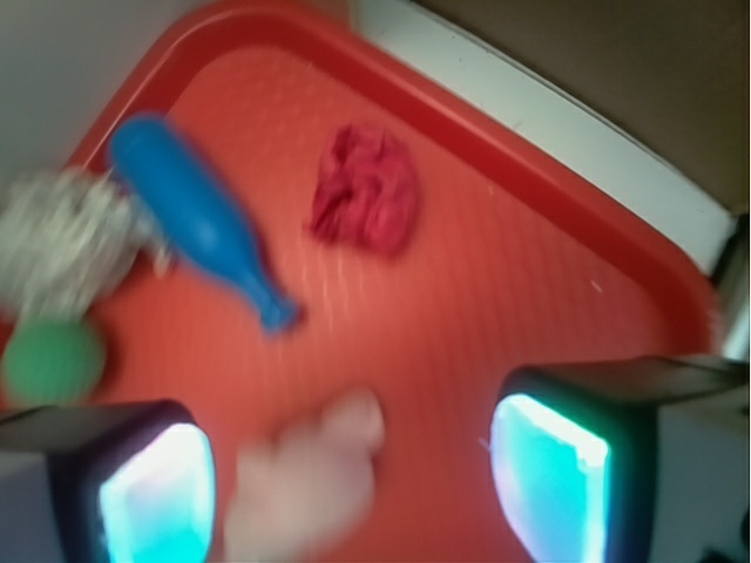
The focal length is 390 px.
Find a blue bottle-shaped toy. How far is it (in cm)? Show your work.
Location: (194, 210)
Opposite edges: (176, 247), (233, 202)
Apparent span = sqrt((233 - 176)^2 + (247 - 202)^2) = 73 px
Real span ≈ 3.1 cm
Distance from the camera = focal length * real span / apparent span = 390 * 3.1 / 73 = 16.6 cm
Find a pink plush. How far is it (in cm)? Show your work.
Location: (306, 487)
Opposite edges: (225, 532), (374, 452)
Apparent span = sqrt((374 - 225)^2 + (532 - 452)^2) = 169 px
Real span ≈ 6.5 cm
Distance from the camera = focal length * real span / apparent span = 390 * 6.5 / 169 = 15.0 cm
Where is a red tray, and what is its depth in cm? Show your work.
Location: (525, 269)
Opposite edges: (220, 491), (488, 119)
Apparent span = sqrt((488 - 220)^2 + (491 - 119)^2) = 458 px
Real span ≈ 20.5 cm
Distance from the camera = focal length * real span / apparent span = 390 * 20.5 / 458 = 17.5 cm
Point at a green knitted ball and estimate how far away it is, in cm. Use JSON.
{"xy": [53, 358], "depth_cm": 15.4}
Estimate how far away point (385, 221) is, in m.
0.142
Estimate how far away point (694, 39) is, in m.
0.122
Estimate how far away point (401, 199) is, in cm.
14.6
